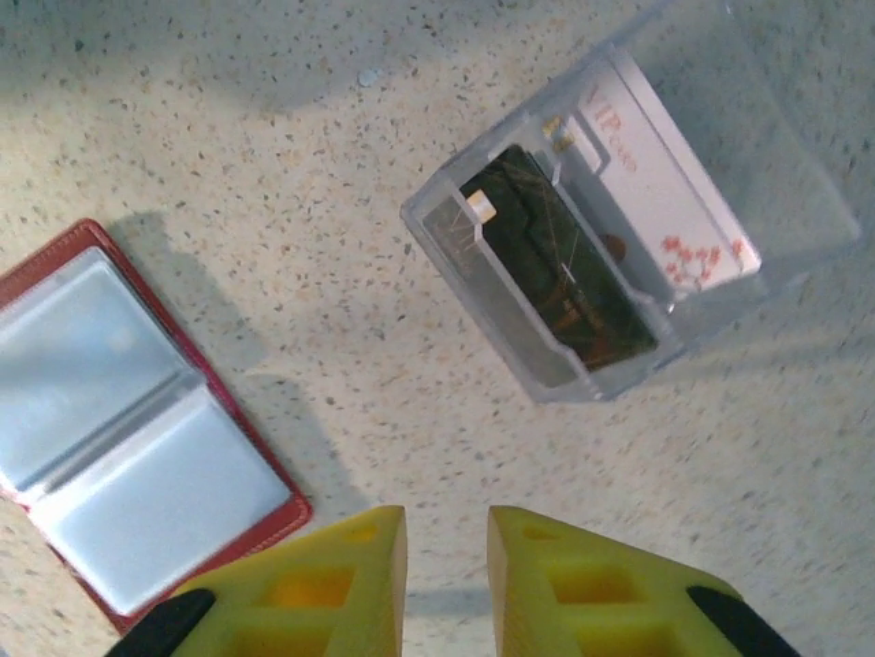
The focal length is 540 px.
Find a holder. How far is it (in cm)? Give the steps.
Location: (123, 452)
Opposite edges: (12, 501), (208, 360)
Apparent size = sqrt((208 - 12)**2 + (501 - 360)**2) = 241 px
True size ~ 10.0 cm
Distance from the camera = focal length * true size / apparent size = 540 * 10.0 / 241 = 22.4 cm
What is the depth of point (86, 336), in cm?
21.7
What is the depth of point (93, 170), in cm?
22.0
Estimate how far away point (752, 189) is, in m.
0.233
